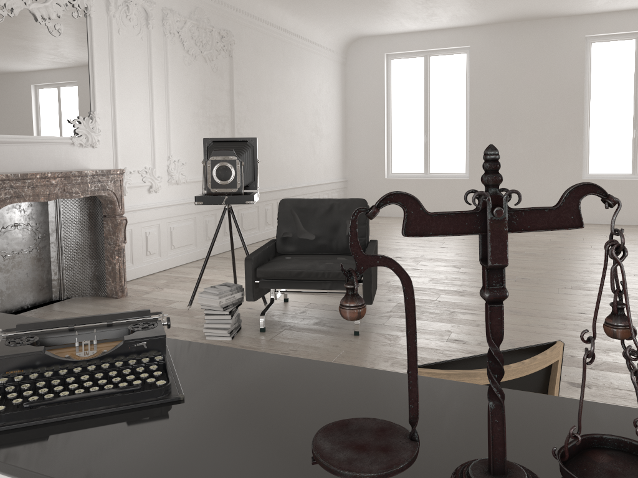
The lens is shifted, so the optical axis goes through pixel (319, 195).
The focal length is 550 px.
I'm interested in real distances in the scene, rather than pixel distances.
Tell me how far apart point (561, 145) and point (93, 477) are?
10.8m

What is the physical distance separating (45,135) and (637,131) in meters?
9.61

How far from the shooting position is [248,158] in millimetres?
5069

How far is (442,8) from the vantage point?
30.9ft

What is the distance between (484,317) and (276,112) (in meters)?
5.55

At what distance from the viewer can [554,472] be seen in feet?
2.67

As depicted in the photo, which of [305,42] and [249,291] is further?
[305,42]

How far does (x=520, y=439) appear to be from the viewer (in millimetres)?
907

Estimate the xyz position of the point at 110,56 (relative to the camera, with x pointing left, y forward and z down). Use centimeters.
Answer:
(216, 572, -144)

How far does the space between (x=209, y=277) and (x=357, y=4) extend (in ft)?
17.5

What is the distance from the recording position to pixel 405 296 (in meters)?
0.74

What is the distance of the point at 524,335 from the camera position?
13.3 ft

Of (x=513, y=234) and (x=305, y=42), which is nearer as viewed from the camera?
(x=513, y=234)

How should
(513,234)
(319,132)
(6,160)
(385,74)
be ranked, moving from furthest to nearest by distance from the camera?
(385,74), (319,132), (513,234), (6,160)

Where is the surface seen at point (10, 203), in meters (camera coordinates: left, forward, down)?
(2.36, 4.21, 0.06)

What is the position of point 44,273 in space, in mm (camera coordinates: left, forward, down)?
(2575, 5167, 738)

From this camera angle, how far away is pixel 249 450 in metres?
0.89

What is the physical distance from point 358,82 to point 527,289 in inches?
289

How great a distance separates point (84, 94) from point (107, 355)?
4865 millimetres

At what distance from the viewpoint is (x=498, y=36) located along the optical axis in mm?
10637

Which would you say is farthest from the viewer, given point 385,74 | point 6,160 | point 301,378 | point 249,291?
point 385,74

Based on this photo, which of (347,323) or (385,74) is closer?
(347,323)

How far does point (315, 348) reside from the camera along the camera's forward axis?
3850mm
